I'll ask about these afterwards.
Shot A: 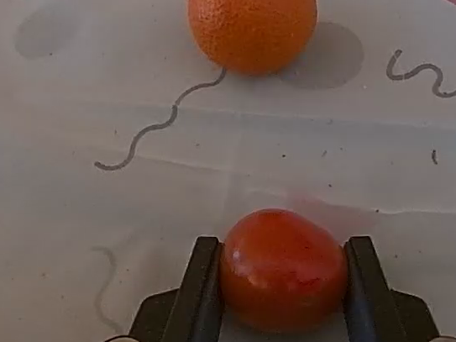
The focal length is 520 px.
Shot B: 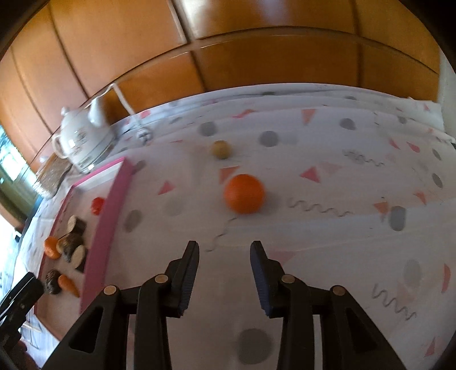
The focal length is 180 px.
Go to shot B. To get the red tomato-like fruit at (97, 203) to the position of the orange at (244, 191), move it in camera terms 20.5 centimeters to the right, 1.4 centimeters up and 5.5 centimeters back.
